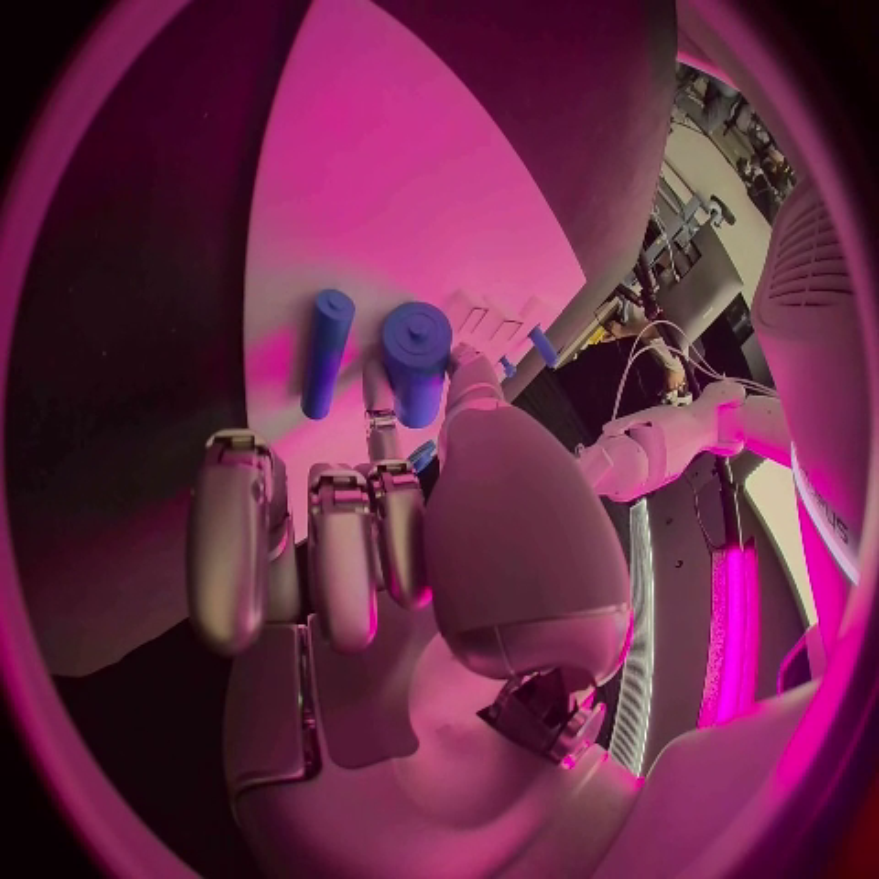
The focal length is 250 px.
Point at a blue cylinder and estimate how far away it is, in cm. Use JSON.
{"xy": [334, 312], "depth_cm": 7.6}
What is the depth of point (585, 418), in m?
2.46
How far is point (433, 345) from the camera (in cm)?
11.7
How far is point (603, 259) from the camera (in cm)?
27.7
